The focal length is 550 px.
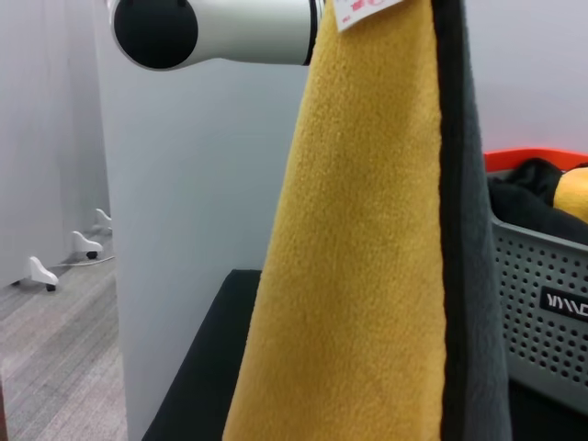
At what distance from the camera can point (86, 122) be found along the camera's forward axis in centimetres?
259.8

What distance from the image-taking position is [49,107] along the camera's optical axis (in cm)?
226.0

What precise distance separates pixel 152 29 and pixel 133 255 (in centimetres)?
44.9

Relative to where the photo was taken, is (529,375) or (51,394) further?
(51,394)

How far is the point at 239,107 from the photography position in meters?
0.696

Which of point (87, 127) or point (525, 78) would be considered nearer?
point (525, 78)

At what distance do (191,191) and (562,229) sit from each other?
45.0 cm

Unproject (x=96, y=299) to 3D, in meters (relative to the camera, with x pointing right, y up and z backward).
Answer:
(-0.785, -0.294, -2.168)

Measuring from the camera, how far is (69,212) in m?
2.487

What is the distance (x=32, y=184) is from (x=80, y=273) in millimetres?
421

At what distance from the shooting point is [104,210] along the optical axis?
2849mm

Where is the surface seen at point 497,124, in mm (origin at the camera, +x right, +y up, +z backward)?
(243, 121, -690)

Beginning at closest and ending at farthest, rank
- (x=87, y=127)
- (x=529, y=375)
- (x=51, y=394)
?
(x=529, y=375)
(x=51, y=394)
(x=87, y=127)

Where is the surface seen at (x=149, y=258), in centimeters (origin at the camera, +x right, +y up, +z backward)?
(-20.8, -4.9, -77.0)

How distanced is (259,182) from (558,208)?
363 mm

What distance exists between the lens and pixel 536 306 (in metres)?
0.496

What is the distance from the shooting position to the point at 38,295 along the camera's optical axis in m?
2.169

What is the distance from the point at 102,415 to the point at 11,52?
131.4cm

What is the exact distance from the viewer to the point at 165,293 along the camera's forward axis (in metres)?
0.785

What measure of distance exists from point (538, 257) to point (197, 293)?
18.24 inches

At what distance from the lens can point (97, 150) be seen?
274.6 centimetres

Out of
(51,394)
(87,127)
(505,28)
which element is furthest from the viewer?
(87,127)

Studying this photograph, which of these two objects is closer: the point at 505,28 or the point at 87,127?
the point at 505,28
